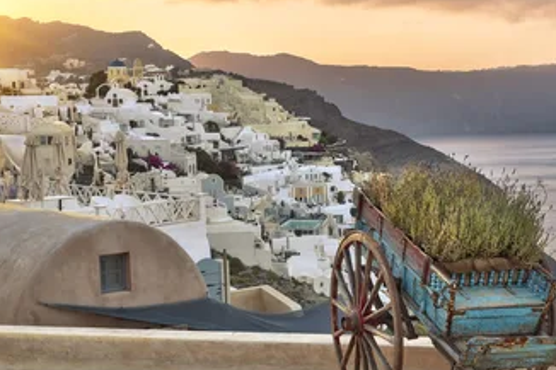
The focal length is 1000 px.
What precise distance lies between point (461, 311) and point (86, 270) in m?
6.28

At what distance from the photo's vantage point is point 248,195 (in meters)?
65.6

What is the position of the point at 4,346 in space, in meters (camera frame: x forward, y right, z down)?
(6.29, -1.70, 1.01)

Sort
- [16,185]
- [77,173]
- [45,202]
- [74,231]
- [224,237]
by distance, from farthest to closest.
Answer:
1. [77,173]
2. [224,237]
3. [16,185]
4. [45,202]
5. [74,231]

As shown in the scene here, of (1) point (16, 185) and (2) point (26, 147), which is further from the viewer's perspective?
(2) point (26, 147)

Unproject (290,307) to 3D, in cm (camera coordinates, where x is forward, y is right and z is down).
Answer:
(1631, 21, 201)

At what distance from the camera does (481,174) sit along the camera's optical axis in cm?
565

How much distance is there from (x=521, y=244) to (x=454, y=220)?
378 millimetres

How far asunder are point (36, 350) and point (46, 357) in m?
0.08

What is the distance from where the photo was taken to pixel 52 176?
139 feet

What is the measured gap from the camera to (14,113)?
62.0 metres

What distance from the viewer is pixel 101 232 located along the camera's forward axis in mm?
10254

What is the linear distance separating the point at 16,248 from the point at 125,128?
226 feet

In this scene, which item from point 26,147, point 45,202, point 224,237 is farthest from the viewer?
point 224,237

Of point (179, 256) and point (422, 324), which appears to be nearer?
point (422, 324)

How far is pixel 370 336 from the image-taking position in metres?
5.13

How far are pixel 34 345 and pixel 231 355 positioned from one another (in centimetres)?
127

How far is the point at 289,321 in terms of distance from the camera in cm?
1124

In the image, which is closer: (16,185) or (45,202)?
(45,202)

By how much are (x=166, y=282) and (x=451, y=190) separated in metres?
6.04

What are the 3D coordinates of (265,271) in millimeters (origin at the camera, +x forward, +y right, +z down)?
(37698, -478, 3279)

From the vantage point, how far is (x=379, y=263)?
5.03m

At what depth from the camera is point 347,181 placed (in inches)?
2820
